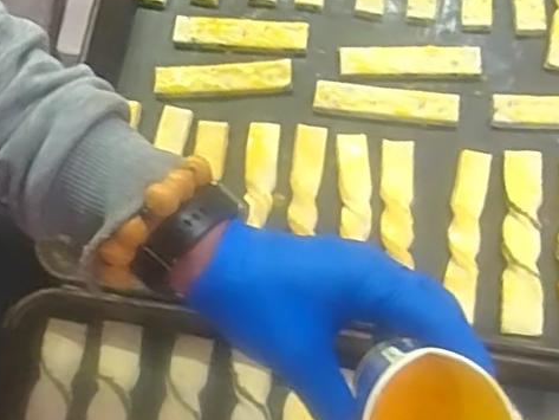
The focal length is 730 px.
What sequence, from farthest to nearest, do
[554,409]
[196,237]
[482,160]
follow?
[482,160] → [554,409] → [196,237]

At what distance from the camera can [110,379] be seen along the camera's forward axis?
547mm

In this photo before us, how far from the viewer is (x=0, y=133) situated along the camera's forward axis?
34.2cm

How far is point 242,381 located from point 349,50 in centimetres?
27.8

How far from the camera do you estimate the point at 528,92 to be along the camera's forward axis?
58.0 centimetres

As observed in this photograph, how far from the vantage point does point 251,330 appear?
0.351 meters

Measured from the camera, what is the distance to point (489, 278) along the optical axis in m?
0.542

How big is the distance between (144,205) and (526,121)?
1.159 feet

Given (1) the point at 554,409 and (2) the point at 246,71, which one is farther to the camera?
(2) the point at 246,71

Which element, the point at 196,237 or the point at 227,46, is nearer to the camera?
the point at 196,237

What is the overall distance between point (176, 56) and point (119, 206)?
12.16 inches

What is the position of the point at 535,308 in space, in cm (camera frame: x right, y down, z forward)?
(19.3, 7.3, 53.5)

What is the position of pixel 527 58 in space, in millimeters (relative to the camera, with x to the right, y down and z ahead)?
(205, -125, 592)

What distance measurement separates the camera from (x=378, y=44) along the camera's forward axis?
1.973ft

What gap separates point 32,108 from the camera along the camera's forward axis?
1.129 feet

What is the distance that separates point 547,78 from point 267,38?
0.759 feet

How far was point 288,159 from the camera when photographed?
0.600m

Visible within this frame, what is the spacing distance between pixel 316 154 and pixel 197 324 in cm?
15.9

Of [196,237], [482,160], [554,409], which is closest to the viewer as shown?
[196,237]

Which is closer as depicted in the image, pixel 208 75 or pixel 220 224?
pixel 220 224

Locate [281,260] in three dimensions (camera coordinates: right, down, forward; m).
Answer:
(0.002, 0.025, 0.356)

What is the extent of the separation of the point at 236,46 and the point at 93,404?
30.3 centimetres

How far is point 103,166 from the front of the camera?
0.344m
